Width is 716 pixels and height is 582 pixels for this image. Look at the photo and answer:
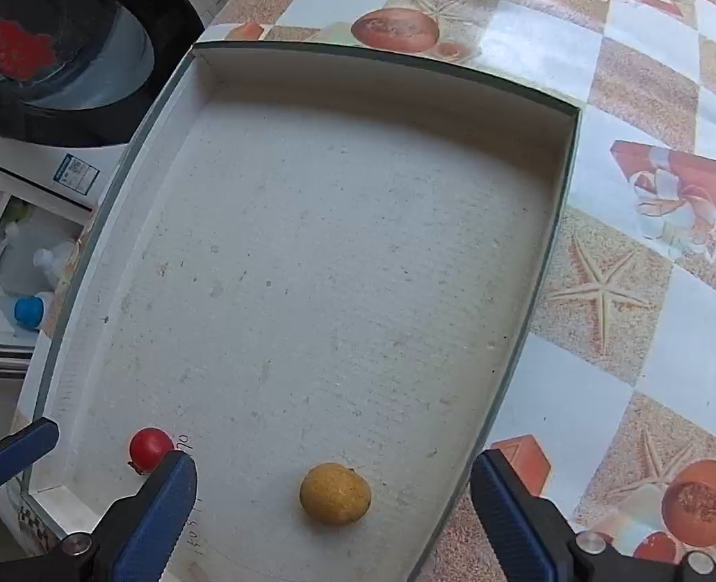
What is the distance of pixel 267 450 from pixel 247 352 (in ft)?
0.153

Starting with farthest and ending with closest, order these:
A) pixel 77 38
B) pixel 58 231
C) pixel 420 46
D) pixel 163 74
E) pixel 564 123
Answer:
pixel 58 231 > pixel 77 38 > pixel 163 74 > pixel 420 46 > pixel 564 123

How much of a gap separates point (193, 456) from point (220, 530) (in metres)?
0.040

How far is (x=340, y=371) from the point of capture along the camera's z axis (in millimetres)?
182

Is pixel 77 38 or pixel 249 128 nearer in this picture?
pixel 249 128

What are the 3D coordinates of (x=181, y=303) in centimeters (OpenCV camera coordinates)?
(-9.0, 0.5, 20.7)

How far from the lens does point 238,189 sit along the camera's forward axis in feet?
0.705

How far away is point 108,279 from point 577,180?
0.252 metres

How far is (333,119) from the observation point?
212 mm

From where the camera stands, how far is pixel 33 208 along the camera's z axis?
29.36 inches

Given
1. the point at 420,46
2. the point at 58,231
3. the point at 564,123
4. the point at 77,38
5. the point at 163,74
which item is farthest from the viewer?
the point at 58,231

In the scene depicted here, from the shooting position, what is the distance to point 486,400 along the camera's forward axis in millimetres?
167

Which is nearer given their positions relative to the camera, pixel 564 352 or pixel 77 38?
pixel 564 352

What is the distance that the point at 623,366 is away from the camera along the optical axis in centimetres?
15.9

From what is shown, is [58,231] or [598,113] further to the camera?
[58,231]

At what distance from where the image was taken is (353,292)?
18.8 cm

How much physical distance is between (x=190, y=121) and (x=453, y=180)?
0.519 feet

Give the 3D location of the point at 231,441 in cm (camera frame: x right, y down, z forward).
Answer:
(-5.9, 7.0, 18.5)

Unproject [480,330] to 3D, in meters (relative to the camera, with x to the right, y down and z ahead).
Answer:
(0.052, 0.016, 0.174)

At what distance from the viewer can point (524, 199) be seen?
18.2cm

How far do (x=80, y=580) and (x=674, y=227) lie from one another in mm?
251

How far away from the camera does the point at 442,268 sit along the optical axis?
183 mm

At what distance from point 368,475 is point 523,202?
13.9 cm
